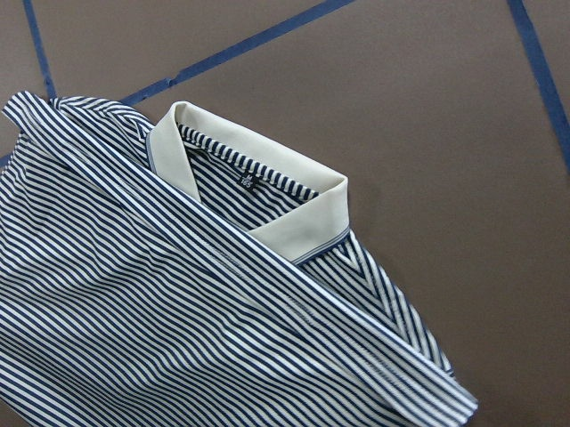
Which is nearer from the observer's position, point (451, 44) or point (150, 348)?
point (451, 44)

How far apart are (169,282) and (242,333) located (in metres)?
0.070

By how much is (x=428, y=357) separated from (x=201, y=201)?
0.196 m

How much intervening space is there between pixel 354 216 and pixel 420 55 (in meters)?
0.125

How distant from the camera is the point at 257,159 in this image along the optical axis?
0.994ft

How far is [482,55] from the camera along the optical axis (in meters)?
0.284

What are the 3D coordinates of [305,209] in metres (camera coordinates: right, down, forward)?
(0.013, -0.002, 0.286)

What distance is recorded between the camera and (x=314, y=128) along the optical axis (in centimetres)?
31.9

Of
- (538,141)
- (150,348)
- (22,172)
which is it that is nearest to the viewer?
(538,141)

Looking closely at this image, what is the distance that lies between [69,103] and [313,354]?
0.288m

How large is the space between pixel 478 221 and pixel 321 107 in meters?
0.141

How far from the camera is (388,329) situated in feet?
0.917

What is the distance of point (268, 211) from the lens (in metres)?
0.306

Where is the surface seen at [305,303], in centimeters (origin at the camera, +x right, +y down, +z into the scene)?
(1.4, 6.4, 28.7)

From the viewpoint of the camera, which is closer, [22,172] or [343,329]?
[343,329]

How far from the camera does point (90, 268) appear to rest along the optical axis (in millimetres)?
338

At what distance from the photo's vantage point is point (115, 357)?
34.0cm

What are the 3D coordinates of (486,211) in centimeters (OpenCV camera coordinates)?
(13.8, -0.1, 28.3)

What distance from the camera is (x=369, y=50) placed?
307mm

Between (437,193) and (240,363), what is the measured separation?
0.188 m

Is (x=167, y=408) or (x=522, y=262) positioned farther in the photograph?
(x=167, y=408)

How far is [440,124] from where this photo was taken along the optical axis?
29.2 centimetres

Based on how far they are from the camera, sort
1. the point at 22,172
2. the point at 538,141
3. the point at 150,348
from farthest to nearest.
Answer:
the point at 22,172 > the point at 150,348 > the point at 538,141
